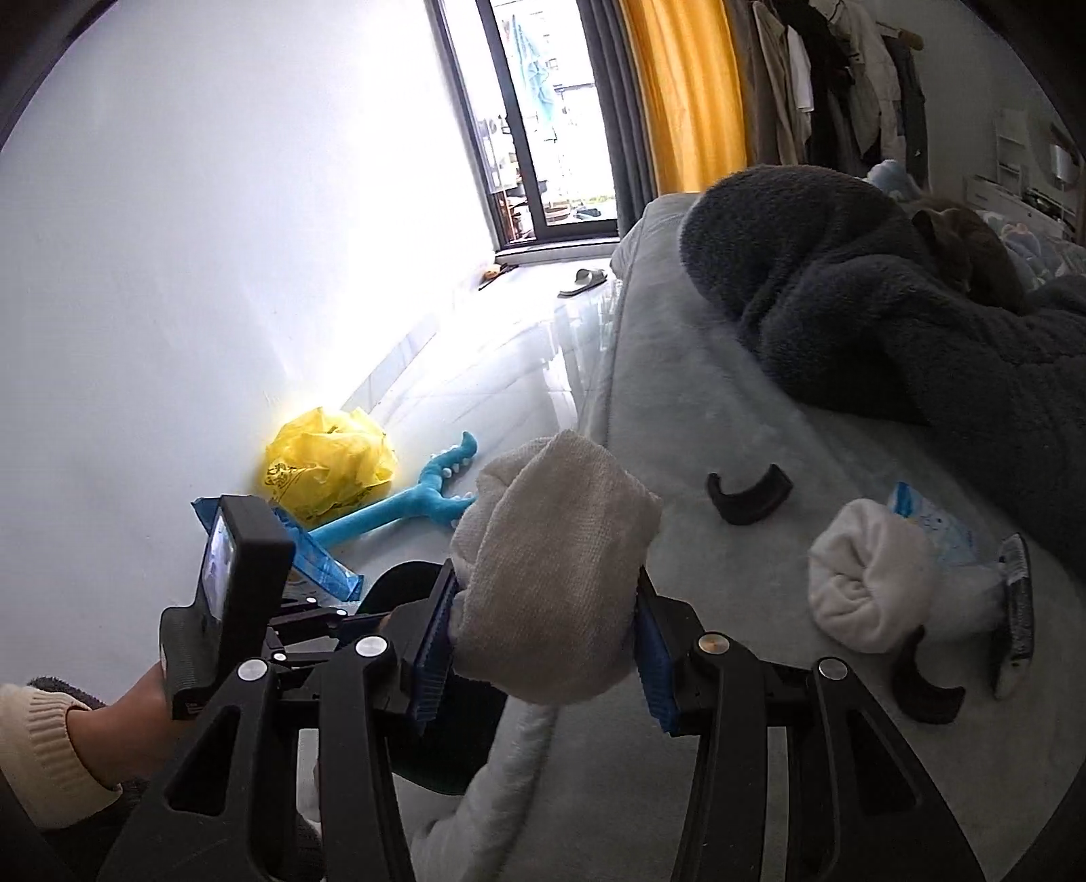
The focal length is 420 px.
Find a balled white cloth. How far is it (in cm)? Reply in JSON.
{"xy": [552, 543], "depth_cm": 9.8}
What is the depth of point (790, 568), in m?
0.177
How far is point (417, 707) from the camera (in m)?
0.065
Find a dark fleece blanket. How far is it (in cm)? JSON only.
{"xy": [820, 271], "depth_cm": 21.5}
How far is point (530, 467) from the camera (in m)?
0.110
